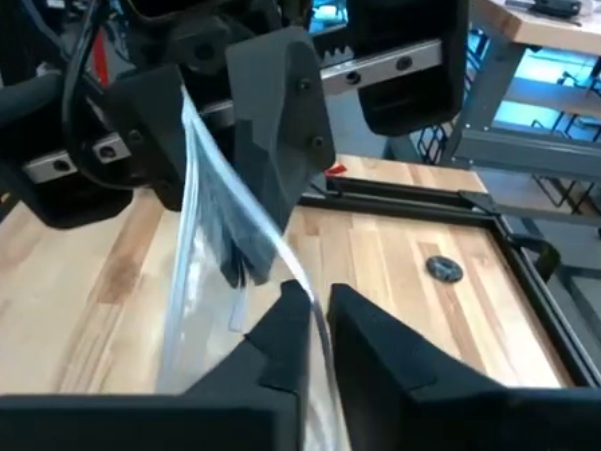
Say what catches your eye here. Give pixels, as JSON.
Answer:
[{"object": "crumpled band", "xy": [215, 177]}]

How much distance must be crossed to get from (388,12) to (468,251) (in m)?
0.58

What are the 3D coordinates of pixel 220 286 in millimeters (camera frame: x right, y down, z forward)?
(-23, 18, 125)

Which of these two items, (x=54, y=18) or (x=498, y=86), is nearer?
(x=498, y=86)

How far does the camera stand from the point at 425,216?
0.72 metres

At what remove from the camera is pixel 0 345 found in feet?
1.43

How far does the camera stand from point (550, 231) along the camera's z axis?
2.08m

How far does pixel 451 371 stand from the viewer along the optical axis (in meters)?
0.07

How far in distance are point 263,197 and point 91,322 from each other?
41.8 cm

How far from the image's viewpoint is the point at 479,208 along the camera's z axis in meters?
0.74

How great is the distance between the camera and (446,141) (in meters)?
1.27

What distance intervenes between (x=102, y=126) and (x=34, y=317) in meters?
0.39

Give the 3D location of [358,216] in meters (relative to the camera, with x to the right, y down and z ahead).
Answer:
(0.094, -0.014, 0.709)

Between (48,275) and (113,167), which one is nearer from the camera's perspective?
(113,167)

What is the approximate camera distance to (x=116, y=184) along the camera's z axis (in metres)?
0.18

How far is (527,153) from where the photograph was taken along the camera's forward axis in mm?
1193

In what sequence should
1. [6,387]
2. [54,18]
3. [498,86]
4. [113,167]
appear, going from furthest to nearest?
[54,18], [498,86], [6,387], [113,167]

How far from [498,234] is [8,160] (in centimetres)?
69.3
